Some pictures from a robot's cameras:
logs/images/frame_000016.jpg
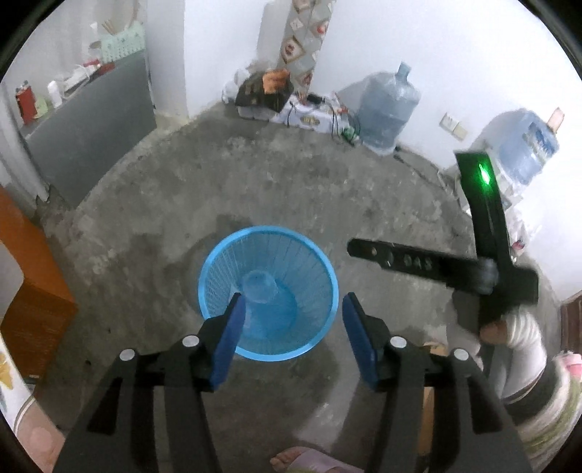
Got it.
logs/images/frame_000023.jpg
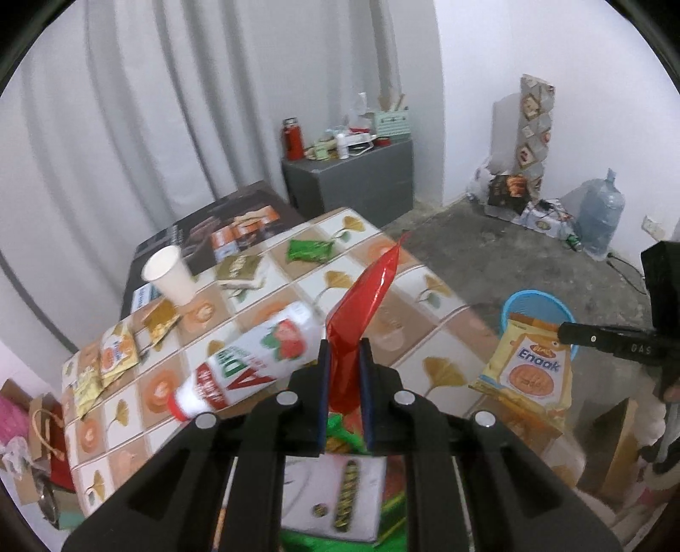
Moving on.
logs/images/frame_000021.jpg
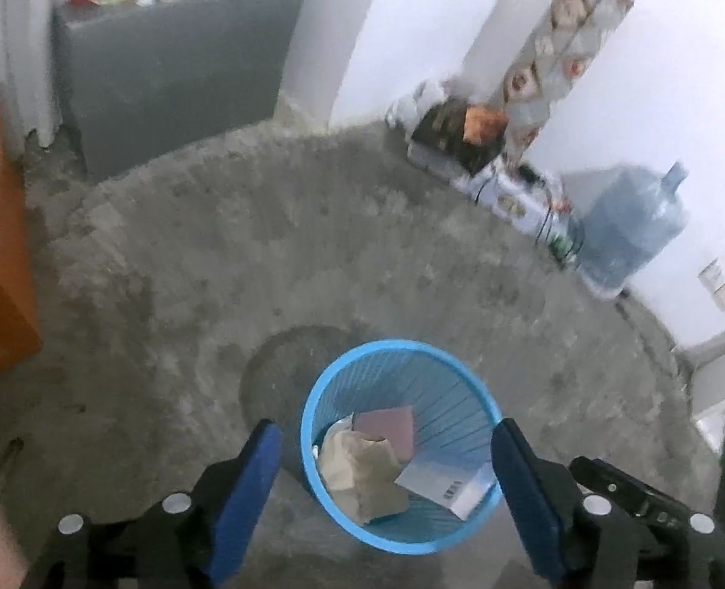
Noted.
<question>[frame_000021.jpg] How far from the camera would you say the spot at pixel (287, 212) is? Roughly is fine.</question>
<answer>84 centimeters</answer>
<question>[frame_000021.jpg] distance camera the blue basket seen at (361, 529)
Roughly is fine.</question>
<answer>33 centimeters</answer>
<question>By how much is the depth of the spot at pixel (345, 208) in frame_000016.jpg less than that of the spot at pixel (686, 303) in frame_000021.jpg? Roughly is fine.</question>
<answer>25 centimeters</answer>
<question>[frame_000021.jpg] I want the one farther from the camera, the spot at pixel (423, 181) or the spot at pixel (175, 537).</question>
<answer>the spot at pixel (423, 181)</answer>
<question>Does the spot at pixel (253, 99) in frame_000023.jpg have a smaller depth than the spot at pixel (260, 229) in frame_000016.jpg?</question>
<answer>no</answer>
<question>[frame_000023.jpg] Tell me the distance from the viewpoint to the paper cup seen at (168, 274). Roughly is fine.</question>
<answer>32 centimeters</answer>
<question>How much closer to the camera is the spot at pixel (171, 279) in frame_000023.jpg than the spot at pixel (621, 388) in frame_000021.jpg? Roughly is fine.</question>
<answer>53 centimeters</answer>
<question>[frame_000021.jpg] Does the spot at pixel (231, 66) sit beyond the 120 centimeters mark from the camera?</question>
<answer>no</answer>
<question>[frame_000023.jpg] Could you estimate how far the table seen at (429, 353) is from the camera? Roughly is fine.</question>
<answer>27 centimeters</answer>
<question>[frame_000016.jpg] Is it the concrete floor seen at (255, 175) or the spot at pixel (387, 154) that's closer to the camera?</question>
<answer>the concrete floor seen at (255, 175)</answer>
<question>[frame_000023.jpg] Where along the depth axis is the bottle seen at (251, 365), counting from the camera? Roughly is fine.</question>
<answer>23 centimeters</answer>
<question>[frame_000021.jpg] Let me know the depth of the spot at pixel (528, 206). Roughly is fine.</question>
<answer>103 centimeters</answer>
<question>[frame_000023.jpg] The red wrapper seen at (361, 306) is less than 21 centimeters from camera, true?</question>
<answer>yes</answer>
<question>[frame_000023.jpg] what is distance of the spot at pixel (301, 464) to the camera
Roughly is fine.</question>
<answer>17 centimeters</answer>
